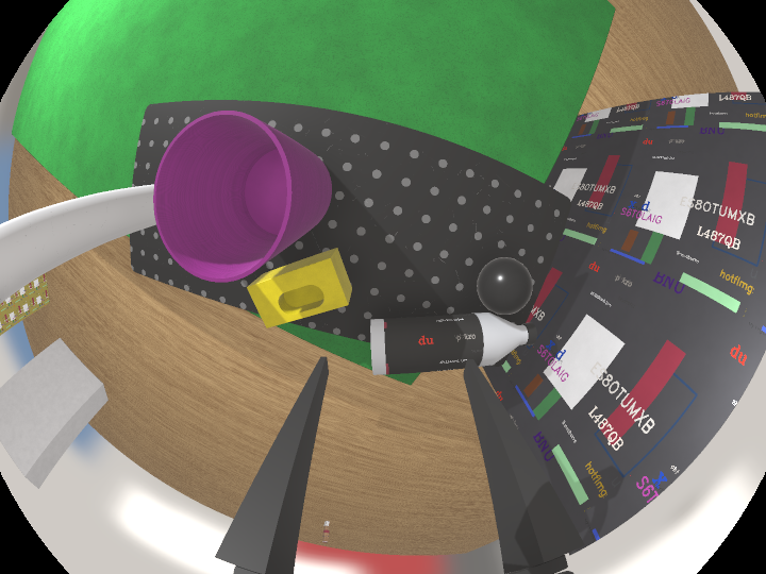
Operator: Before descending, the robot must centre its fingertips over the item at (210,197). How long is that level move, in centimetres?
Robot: About 15.2 centimeters
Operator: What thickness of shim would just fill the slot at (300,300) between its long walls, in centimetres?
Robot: About 2.7 centimeters
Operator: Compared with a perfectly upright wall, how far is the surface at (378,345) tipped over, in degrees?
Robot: About 54°
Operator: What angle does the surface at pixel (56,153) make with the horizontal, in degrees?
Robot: About 0°
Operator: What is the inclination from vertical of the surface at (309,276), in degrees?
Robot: About 90°
